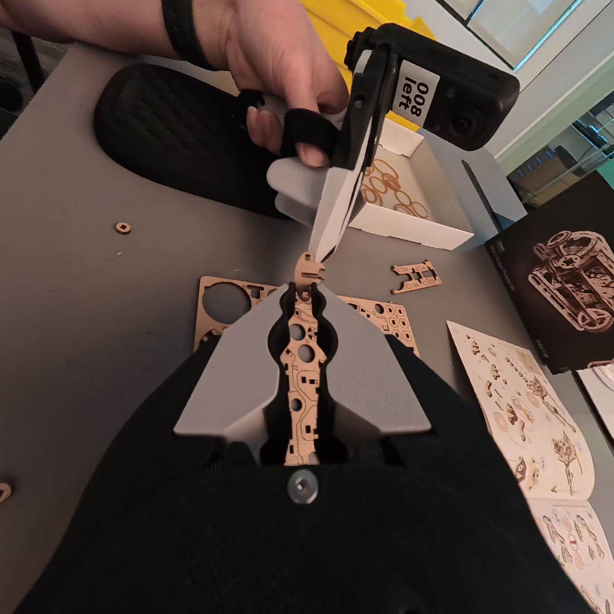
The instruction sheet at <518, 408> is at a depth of 234 millimetres.
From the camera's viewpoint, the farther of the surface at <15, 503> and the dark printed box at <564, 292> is the dark printed box at <564, 292>.
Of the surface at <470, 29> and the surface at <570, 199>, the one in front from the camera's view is the surface at <570, 199>.
